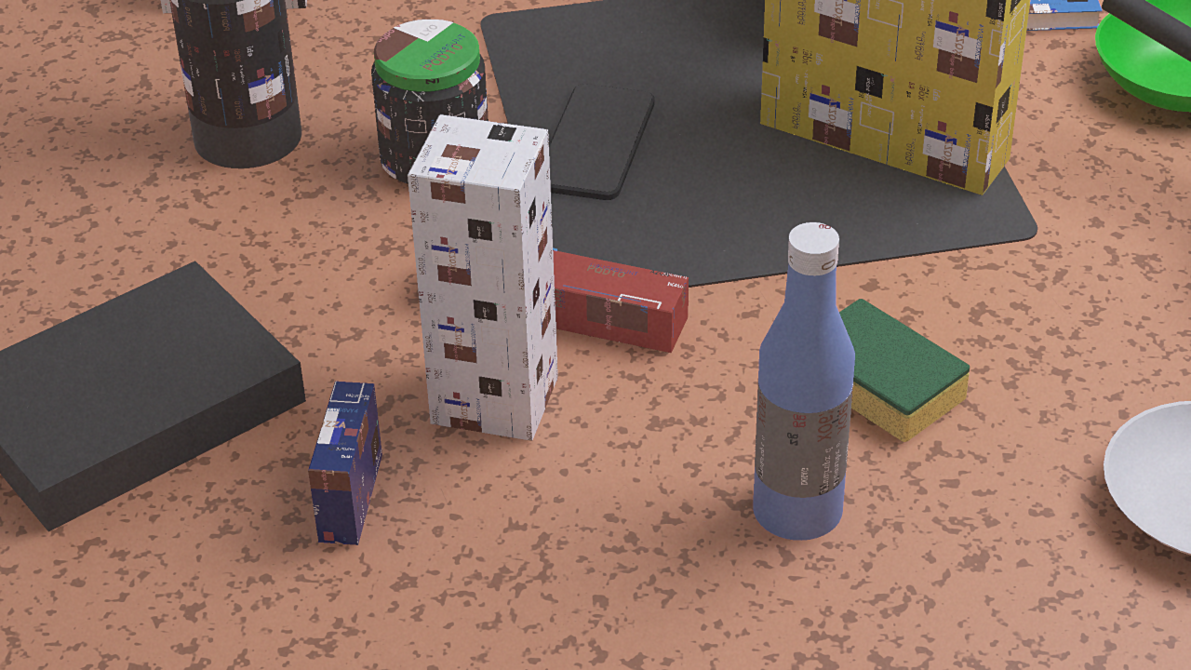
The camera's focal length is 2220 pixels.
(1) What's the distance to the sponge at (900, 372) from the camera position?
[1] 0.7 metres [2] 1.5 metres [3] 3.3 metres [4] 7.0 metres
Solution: 2
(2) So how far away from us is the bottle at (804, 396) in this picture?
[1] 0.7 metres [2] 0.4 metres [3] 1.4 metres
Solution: 3
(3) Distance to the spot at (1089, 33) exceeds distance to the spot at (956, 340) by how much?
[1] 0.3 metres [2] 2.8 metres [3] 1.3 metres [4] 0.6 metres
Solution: 1
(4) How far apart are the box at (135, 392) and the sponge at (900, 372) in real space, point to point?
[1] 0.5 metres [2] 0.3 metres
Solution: 1
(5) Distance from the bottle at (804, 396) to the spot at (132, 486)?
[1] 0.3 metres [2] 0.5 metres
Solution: 2
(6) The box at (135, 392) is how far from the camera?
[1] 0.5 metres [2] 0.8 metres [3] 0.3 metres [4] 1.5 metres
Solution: 4
